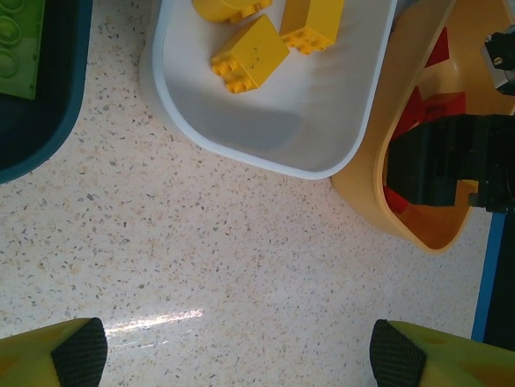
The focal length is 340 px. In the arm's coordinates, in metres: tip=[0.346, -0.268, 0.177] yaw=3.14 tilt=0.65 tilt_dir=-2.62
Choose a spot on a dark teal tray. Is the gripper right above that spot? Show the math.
Dark teal tray: pixel (5, 136)
Going straight down, the gripper lands at: (104, 228)
Error right in the picture ≈ -0.050 m
Error up in the picture ≈ 0.060 m
Picture right, in the arm's axes = (cos(yaw), sin(yaw)) = (cos(3.14), sin(3.14)) = (-1.000, 0.002)
Picture up, in the arm's axes = (-sin(yaw), cos(yaw)) = (-0.002, -1.000)
Move = error right × picture right + error up × picture up = -0.050 × (-1.000, 0.002) + 0.060 × (-0.002, -1.000) = (0.050, -0.060) m
New position = tip + move = (0.346, -0.268) + (0.050, -0.060) = (0.396, -0.328) m
Length of the move = √(0.050² + (-0.060)²) = 0.078 m
Lined up (within 0.02 m)? 0.078 ≥ 0.02, so no
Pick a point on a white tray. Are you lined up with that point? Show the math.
White tray: pixel (298, 127)
Going straight down, the gripper lands at: (104, 228)
Error right in the picture ≈ 0.164 m
Error up in the picture ≈ 0.071 m
Picture right, in the arm's axes = (cos(yaw), sin(yaw)) = (cos(3.14), sin(3.14)) = (-1.000, 0.002)
Picture up, in the arm's axes = (-sin(yaw), cos(yaw)) = (-0.002, -1.000)
Move = error right × picture right + error up × picture up = 0.164 × (-1.000, 0.002) + 0.071 × (-0.002, -1.000) = (-0.164, -0.071) m
New position = tip + move = (0.346, -0.268) + (-0.164, -0.071) = (0.182, -0.339) m
Length of the move = √((-0.164)² + (-0.071)²) = 0.179 m
Lined up (within 0.02 m)? 0.179 ≥ 0.02, so no
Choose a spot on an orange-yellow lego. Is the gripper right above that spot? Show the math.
Orange-yellow lego: pixel (310, 21)
Going straight down, the gripper lands at: (104, 228)
Error right in the picture ≈ 0.145 m
Error up in the picture ≈ 0.145 m
Picture right, in the arm's axes = (cos(yaw), sin(yaw)) = (cos(3.14), sin(3.14)) = (-1.000, 0.002)
Picture up, in the arm's axes = (-sin(yaw), cos(yaw)) = (-0.002, -1.000)
Move = error right × picture right + error up × picture up = 0.145 × (-1.000, 0.002) + 0.145 × (-0.002, -1.000) = (-0.145, -0.145) m
New position = tip + move = (0.346, -0.268) + (-0.145, -0.145) = (0.201, -0.413) m
Length of the move = √((-0.145)² + (-0.145)²) = 0.205 m
Lined up (within 0.02 m)? 0.205 ≥ 0.02, so no
